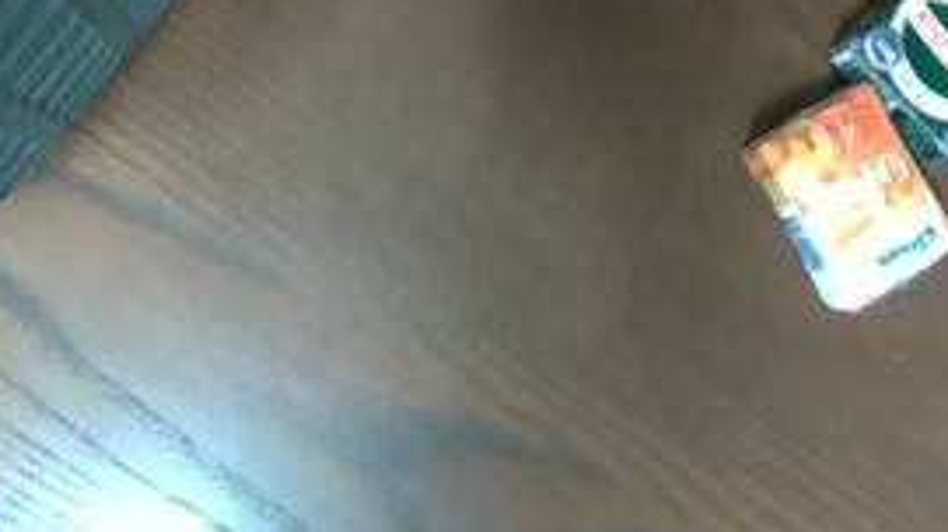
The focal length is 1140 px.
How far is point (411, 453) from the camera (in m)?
0.42
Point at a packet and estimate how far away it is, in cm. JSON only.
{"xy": [946, 50], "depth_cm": 44.9}
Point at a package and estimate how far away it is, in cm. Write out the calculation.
Position in the image: (837, 169)
Endpoints: (801, 112), (901, 285)
Size in the image = sqrt((901 - 801)^2 + (285 - 112)^2) = 200 px
True size: about 7.6 cm
Distance from the camera = focal length * true size / size in the image = 1140 * 7.6 / 200 = 43.3 cm
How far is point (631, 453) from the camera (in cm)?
43.7
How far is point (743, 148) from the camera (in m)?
0.46
